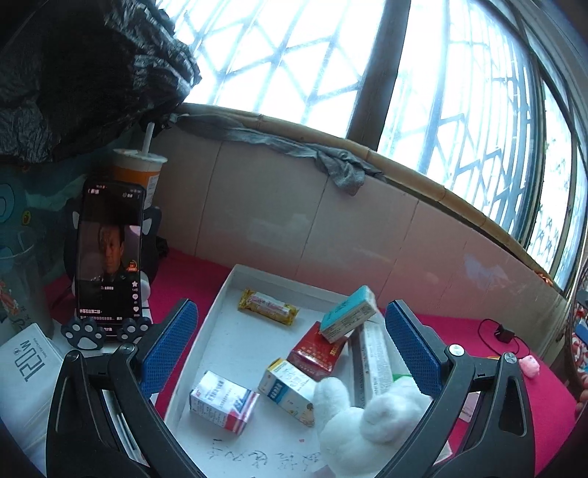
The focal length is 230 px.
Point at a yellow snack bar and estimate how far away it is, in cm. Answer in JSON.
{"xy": [268, 306], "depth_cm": 30.9}
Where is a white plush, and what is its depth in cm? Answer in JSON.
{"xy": [368, 419], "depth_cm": 10.6}
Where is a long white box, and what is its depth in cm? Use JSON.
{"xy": [371, 353], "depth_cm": 21.3}
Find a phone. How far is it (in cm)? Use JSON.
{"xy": [108, 257], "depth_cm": 16.6}
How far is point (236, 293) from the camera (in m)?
0.343
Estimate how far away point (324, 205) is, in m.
0.399
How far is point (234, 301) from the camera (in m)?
0.323
